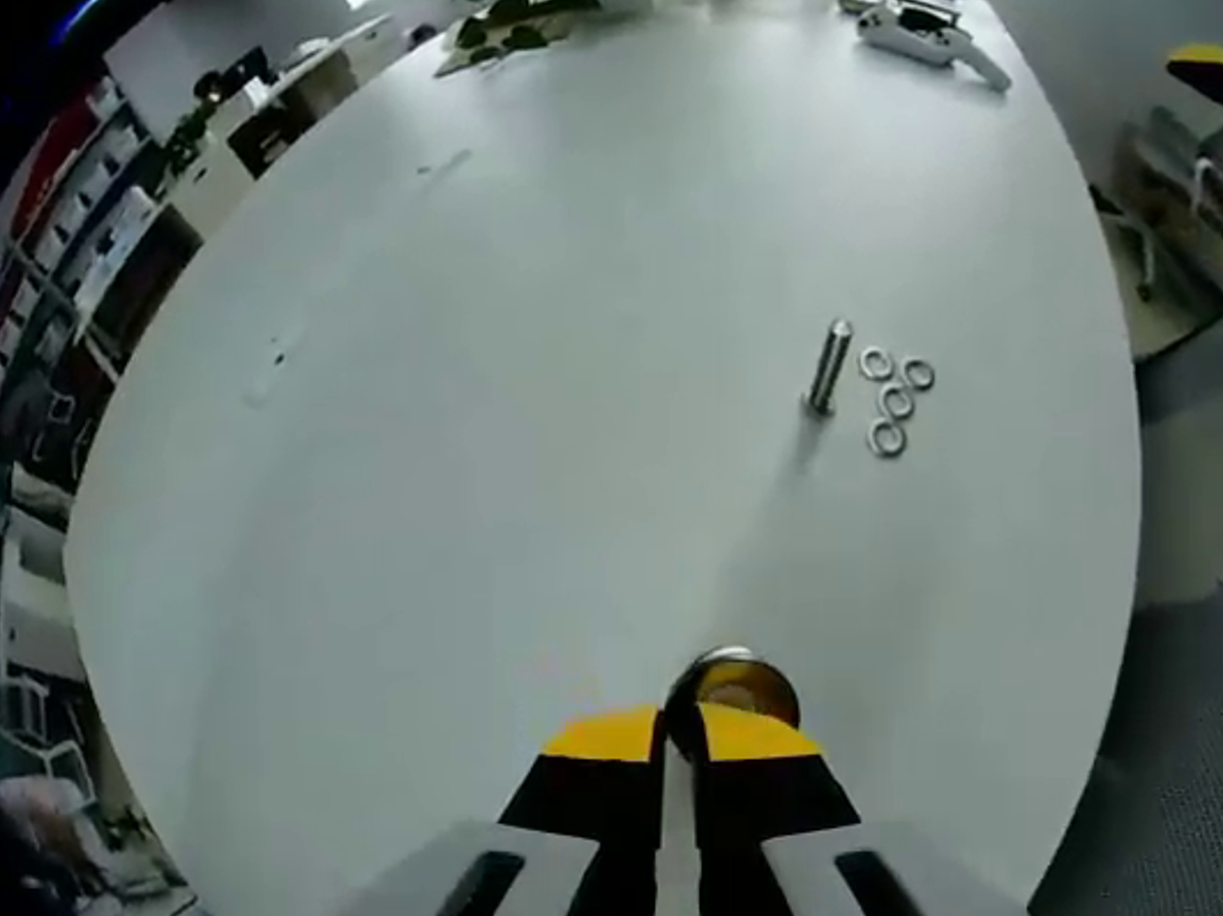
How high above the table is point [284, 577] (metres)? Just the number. 0.000
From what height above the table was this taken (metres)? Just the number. 0.204
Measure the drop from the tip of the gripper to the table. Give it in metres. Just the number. 0.071
